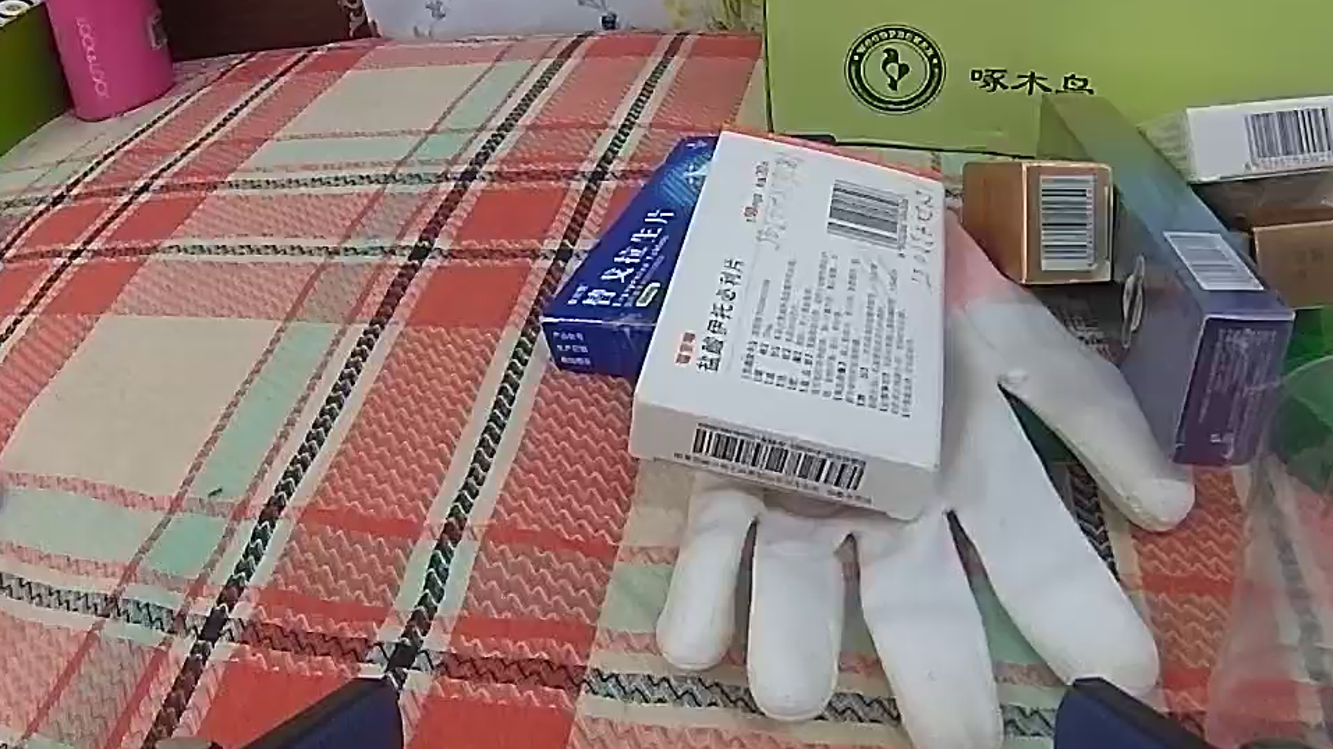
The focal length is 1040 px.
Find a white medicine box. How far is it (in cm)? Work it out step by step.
Position in the image: (804, 312)
Edges: (668, 287), (944, 354)
Apparent size = sqrt((944 - 668)^2 + (354 - 287)^2) = 284 px
True size ≈ 6.6 cm
Depth = focal length * true size / apparent size = 1040 * 6.6 / 284 = 24.2 cm
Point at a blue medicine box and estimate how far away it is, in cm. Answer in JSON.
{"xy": [626, 274], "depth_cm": 28.8}
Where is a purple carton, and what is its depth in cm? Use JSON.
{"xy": [1190, 304], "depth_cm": 20.1}
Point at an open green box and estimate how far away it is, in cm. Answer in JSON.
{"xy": [1101, 52], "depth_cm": 33.7}
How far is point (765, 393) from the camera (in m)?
0.221
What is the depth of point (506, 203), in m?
0.360
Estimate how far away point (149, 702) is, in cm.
20.4
